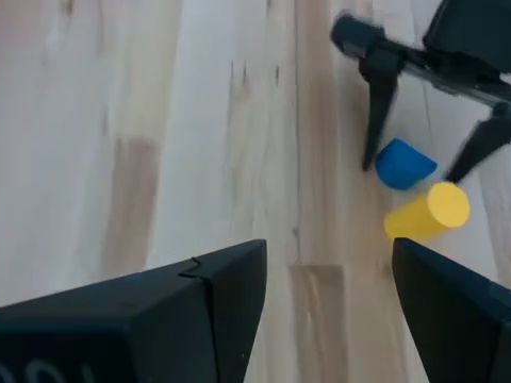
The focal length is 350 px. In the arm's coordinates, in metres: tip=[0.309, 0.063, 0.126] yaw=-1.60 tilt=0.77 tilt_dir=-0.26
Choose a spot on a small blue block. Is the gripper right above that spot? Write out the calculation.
Small blue block: at (405, 166)
Spot straight below the gripper: (272, 298)
Error right in the picture ≈ 0.093 m
Error up in the picture ≈ 0.094 m
Picture right, in the arm's axes = (cos(yaw), sin(yaw)) = (cos(-1.60), sin(-1.60)) = (-0.029, -1.000)
Picture up, in the arm's axes = (-sin(yaw), cos(yaw)) = (1.000, -0.029)
Move = error right × picture right + error up × picture up = 0.093 × (-0.029, -1.000) + 0.094 × (1.000, -0.029) = (0.091, -0.096) m
Target = tip + move = (0.309, 0.063) + (0.091, -0.096) = (0.400, -0.033) m
Distance to move = √(0.091² + (-0.096)²) = 0.132 m
Lined up (within 0.02 m)? 0.132 ≥ 0.02, so no
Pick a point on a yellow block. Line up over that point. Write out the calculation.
Yellow block: at (435, 213)
Spot straight below the gripper: (272, 298)
Error right in the picture ≈ 0.092 m
Error up in the picture ≈ 0.046 m
Picture right, in the arm's axes = (cos(yaw), sin(yaw)) = (cos(-1.60), sin(-1.60)) = (-0.029, -1.000)
Picture up, in the arm's axes = (-sin(yaw), cos(yaw)) = (1.000, -0.029)
Move = error right × picture right + error up × picture up = 0.092 × (-0.029, -1.000) + 0.046 × (1.000, -0.029) = (0.043, -0.093) m
Target = tip + move = (0.309, 0.063) + (0.043, -0.093) = (0.352, -0.030) m
Distance to move = √(0.043² + (-0.093)²) = 0.102 m
Lined up before the move (within 0.02 m)? 0.102 ≥ 0.02, so no
